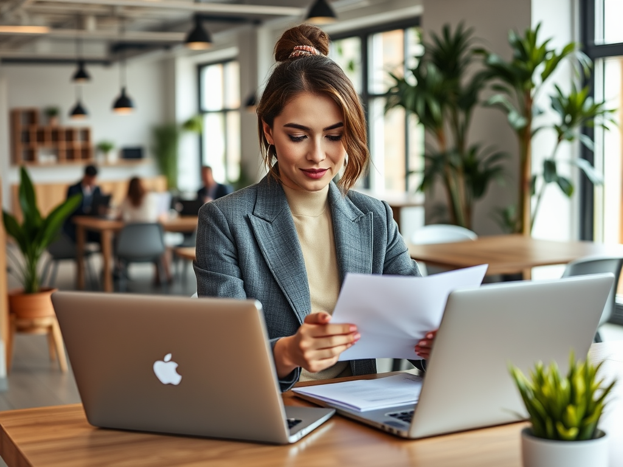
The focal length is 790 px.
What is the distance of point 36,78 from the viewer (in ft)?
43.7

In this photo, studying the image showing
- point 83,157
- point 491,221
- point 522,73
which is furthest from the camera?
point 83,157

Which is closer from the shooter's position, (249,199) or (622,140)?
(249,199)

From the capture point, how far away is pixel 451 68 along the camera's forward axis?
19.3ft

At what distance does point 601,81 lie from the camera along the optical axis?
6.00m

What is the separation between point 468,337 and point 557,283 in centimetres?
17

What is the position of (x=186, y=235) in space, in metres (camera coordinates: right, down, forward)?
(-1.37, 0.02, 8.62)

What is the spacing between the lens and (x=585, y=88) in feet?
17.0

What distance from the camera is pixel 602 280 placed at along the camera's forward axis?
49.8 inches

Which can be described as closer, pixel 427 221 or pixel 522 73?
pixel 522 73

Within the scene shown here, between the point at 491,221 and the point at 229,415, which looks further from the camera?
the point at 491,221

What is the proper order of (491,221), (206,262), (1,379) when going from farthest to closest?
(491,221) > (1,379) > (206,262)

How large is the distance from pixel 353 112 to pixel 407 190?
25.3 feet

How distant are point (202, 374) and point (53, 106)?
521 inches

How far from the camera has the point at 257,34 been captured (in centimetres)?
1084

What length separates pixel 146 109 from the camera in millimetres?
14242

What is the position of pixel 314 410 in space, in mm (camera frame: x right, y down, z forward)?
(5, 308, 1366)

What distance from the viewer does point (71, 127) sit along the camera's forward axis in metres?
13.6

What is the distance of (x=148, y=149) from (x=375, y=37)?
6165 mm

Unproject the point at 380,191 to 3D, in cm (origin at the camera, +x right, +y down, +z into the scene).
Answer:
(86, -52, 982)

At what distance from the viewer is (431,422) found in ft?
4.03

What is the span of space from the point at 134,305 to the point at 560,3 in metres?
5.71

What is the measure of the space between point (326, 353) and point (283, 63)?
0.74 meters
